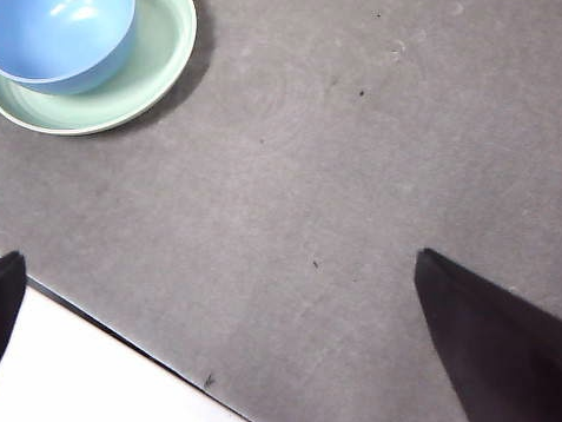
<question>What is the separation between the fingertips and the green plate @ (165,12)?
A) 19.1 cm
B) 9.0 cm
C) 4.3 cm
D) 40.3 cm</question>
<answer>D) 40.3 cm</answer>
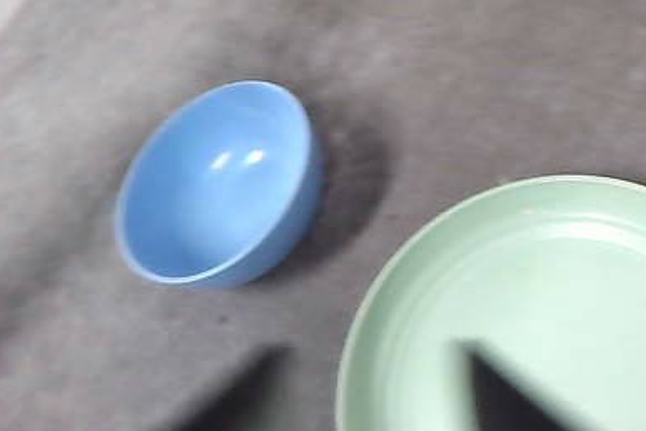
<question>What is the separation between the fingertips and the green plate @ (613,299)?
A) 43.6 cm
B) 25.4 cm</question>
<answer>B) 25.4 cm</answer>
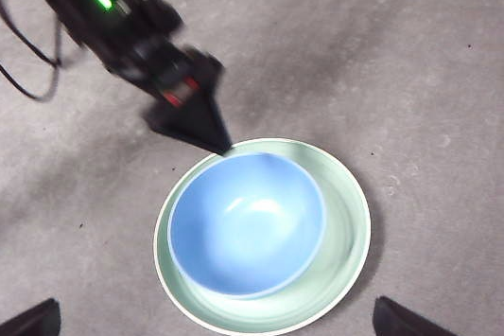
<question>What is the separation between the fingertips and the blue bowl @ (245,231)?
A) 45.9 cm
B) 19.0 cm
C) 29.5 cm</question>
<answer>C) 29.5 cm</answer>
